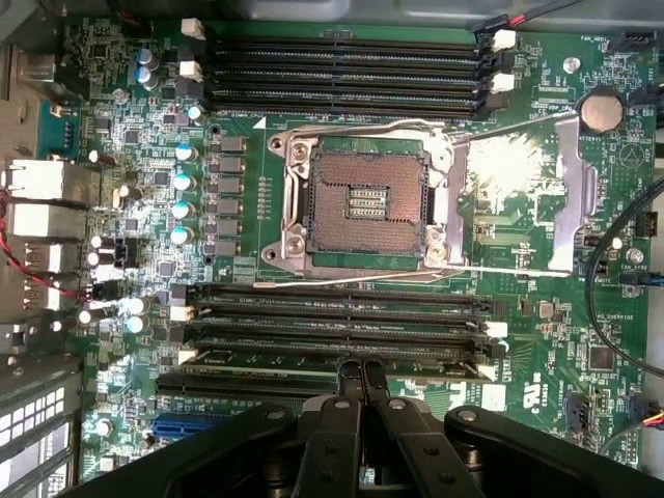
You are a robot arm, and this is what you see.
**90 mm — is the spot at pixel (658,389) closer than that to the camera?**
No.

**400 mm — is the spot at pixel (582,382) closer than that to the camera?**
Yes.

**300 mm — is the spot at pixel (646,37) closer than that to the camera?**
Yes.

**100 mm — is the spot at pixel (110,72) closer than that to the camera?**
No.

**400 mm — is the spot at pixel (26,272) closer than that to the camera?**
Yes.

